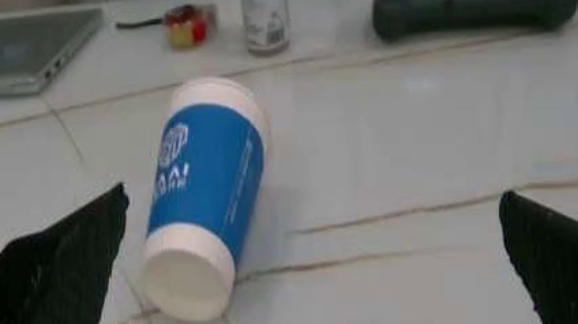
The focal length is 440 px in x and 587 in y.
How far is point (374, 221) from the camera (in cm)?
32.8
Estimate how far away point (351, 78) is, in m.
0.468
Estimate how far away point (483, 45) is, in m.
0.471
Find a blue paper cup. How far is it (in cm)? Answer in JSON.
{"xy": [217, 131], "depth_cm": 28.0}
